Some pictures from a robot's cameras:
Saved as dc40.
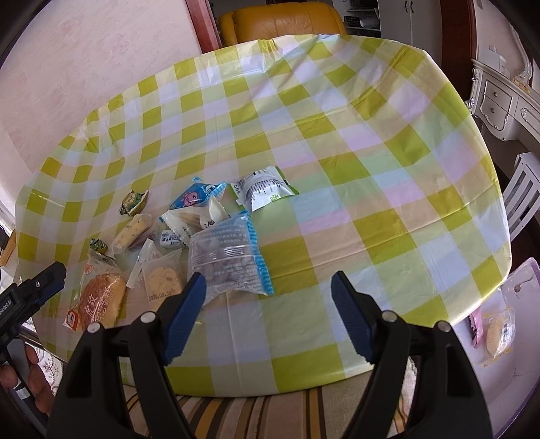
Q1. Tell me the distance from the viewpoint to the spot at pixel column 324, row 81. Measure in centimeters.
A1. 34.9 cm

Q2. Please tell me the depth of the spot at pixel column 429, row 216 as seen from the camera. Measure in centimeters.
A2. 19.1 cm

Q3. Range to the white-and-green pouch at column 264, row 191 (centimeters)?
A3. 23.0 cm

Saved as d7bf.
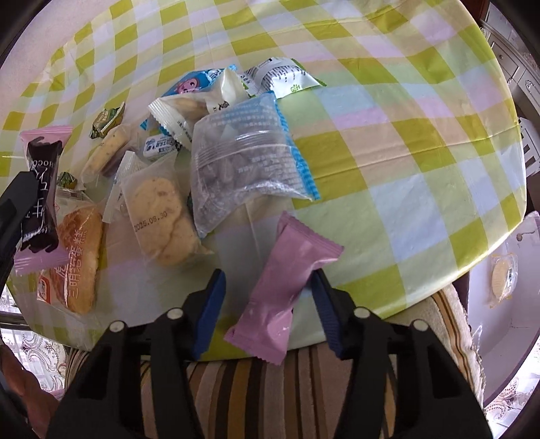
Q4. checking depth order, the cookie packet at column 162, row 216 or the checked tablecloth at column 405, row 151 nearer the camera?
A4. the cookie packet

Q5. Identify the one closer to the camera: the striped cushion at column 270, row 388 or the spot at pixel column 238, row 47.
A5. the striped cushion at column 270, row 388

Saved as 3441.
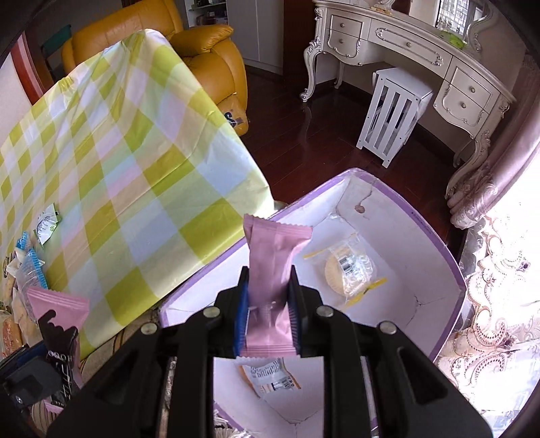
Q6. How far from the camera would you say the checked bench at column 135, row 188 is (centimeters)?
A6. 21.8 cm

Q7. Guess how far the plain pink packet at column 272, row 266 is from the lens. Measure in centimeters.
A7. 10.4 cm

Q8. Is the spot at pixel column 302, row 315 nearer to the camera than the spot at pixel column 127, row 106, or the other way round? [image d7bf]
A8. the spot at pixel column 302, row 315

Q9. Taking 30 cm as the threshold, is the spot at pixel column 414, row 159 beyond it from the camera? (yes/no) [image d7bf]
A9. no

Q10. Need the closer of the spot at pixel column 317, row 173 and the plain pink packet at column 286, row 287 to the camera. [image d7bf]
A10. the plain pink packet at column 286, row 287

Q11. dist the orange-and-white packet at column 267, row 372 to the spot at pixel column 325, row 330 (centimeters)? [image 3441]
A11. 21.5 cm

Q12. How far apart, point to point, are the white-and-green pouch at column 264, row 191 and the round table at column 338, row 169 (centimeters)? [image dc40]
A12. 10.8 cm

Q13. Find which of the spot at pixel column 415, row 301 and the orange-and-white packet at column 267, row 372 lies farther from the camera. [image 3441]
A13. the spot at pixel column 415, row 301

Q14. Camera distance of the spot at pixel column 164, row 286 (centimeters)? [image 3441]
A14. 16.9 cm

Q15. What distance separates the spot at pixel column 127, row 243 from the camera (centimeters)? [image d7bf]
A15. 14.6 cm

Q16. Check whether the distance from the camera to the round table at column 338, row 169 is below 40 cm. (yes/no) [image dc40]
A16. yes

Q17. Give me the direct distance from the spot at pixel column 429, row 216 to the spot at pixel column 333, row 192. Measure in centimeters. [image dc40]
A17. 12.6 cm

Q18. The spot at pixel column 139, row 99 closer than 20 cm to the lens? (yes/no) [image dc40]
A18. no

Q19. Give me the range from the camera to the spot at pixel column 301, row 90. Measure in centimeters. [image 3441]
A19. 135.4 cm

